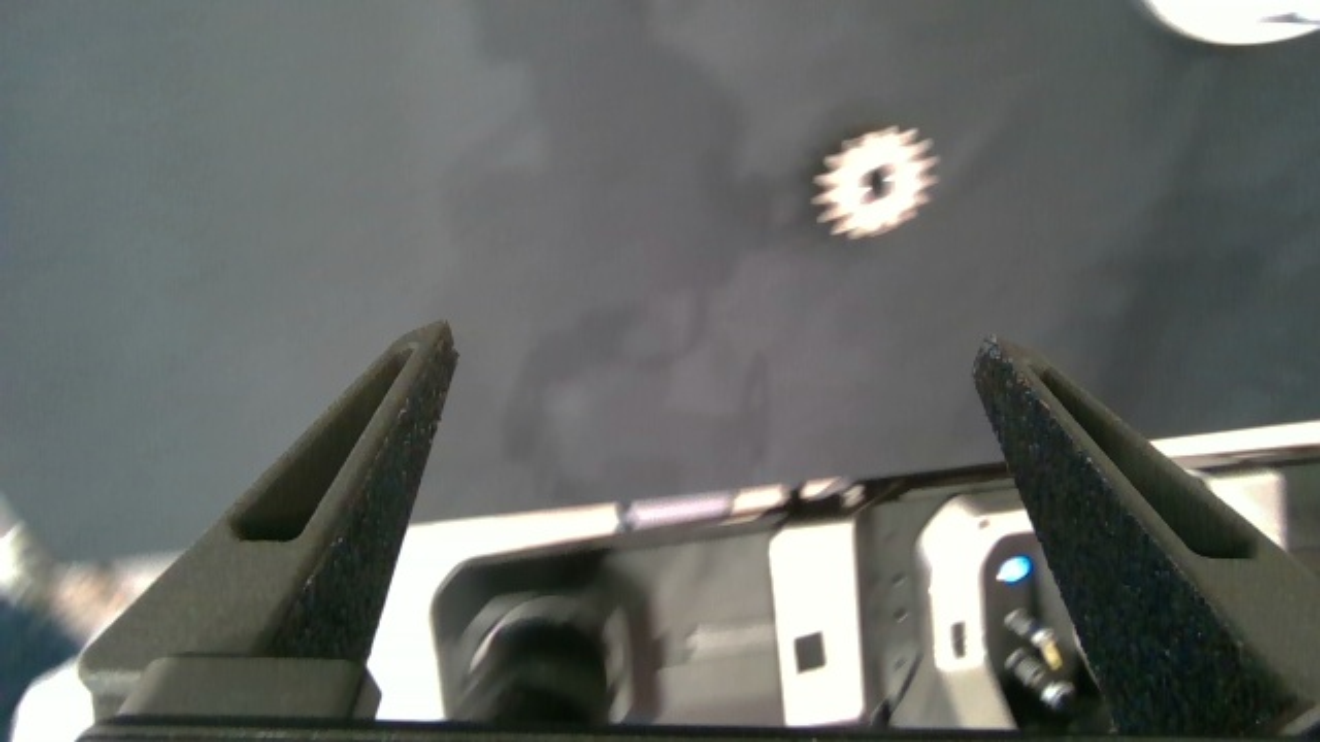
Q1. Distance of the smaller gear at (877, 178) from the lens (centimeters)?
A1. 27

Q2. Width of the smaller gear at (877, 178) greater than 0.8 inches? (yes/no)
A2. yes

